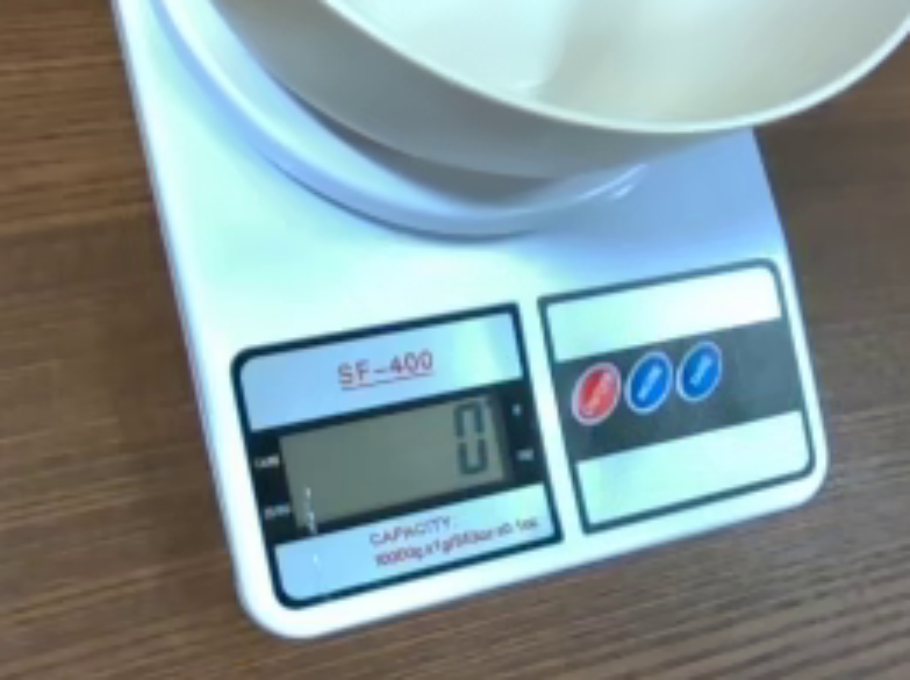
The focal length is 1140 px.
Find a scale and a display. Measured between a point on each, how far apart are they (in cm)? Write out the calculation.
Scale: at (503, 350), depth: about 25.7 cm
Display: at (416, 455), depth: about 24.8 cm
Gap across the image: about 3.1 cm
Depth gap = 25.7 - 24.8 = 0.9 cm
Total distance = sqrt(gap across the image^2 + depth gap^2) = sqrt(3.1^2 + 0.9^2) = 3.2 cm
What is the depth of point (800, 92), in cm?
19.7
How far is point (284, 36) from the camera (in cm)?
18.8
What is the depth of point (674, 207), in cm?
27.6
